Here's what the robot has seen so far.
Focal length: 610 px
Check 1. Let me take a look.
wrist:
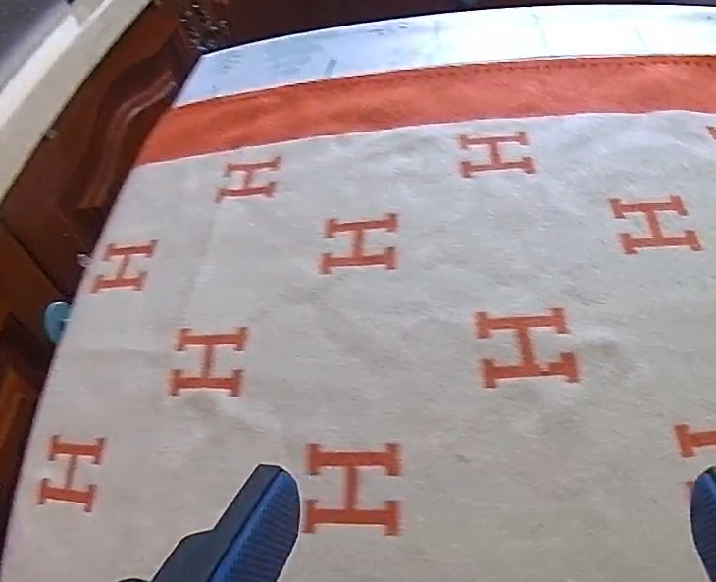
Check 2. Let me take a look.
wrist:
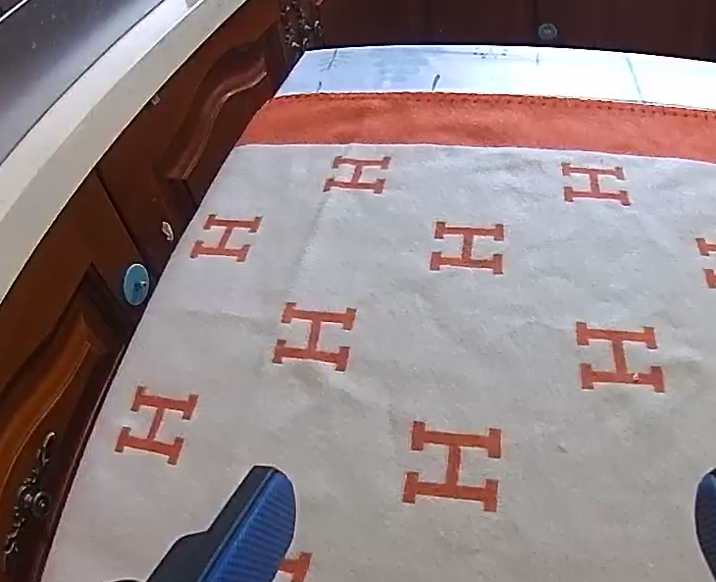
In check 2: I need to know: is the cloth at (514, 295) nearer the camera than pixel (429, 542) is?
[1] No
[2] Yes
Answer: 1
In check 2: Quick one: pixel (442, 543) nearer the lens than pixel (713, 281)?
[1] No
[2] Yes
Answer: 2
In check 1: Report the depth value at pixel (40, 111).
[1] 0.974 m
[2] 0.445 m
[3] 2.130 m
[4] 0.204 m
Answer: 2
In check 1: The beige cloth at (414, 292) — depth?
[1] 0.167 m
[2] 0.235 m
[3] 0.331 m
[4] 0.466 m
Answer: 3
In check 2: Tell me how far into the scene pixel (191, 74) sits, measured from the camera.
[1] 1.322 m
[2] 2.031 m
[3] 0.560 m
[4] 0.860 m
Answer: 3
